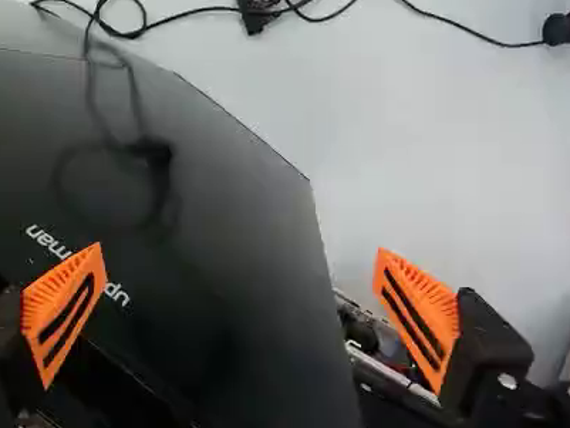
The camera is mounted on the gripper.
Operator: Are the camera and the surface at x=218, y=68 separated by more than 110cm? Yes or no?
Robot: no
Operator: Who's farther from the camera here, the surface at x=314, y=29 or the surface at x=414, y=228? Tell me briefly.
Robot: Looks like the surface at x=414, y=228.
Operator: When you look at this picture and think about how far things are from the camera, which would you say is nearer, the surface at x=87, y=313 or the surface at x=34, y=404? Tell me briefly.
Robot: Going with the surface at x=34, y=404.
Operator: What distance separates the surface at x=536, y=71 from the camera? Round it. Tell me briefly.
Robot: Somewhere near 86cm.
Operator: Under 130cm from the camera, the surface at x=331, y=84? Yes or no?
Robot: yes
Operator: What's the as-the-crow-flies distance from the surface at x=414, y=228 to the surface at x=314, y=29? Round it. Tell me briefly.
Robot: Best guess: 59cm.
